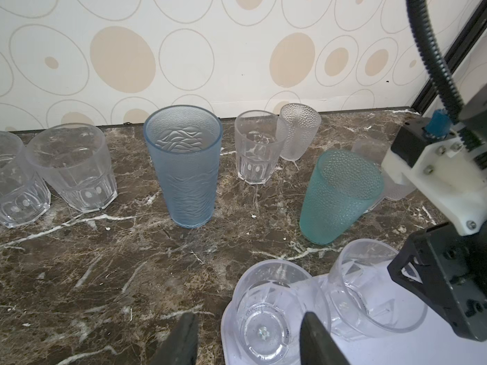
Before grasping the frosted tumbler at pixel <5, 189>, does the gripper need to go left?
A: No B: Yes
B
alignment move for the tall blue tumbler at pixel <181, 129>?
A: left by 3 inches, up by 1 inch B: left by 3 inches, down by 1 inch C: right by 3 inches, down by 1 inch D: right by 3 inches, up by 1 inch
A
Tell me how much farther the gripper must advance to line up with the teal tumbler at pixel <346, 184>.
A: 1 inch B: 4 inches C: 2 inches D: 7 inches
D
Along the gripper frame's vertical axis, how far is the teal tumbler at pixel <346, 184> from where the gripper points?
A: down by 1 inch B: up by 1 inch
A
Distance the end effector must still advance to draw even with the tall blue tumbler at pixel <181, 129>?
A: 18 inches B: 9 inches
B
